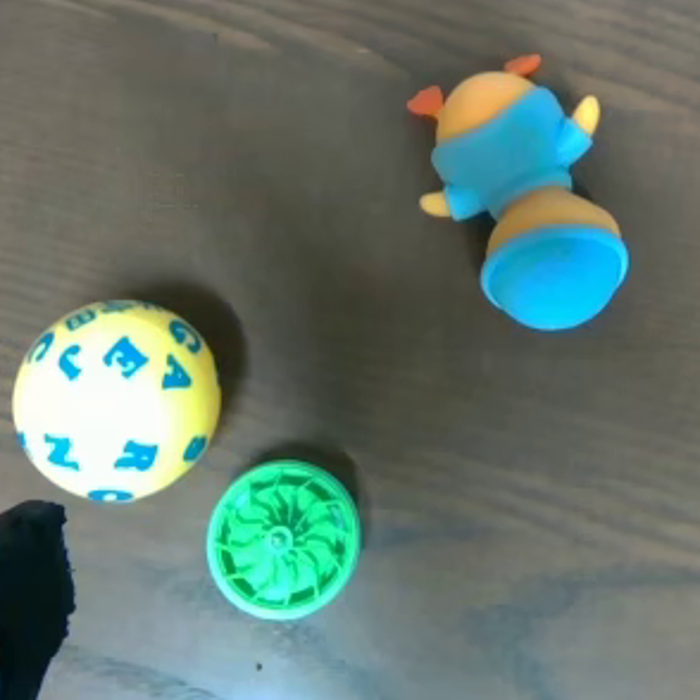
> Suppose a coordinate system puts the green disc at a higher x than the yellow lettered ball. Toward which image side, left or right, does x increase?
right
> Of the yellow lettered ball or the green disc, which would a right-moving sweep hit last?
the green disc
